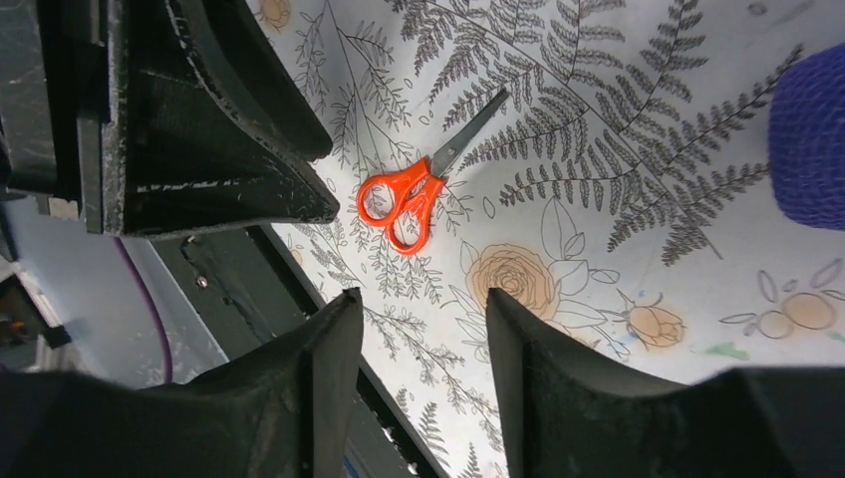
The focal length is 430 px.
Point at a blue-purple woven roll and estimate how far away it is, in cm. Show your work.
Position in the image: (812, 139)
Edge pixels: (806, 59), (806, 224)
Size in the image = 224 − 59 = 165 px
Real size ≈ 3.7 cm
Depth = focal length × real size / size in the image = 430 × 3.7 / 165 = 9.6 cm
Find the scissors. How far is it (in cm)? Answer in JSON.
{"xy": [404, 199], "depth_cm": 20.0}
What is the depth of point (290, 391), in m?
0.07
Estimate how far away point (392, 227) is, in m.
0.21
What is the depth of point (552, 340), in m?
0.10
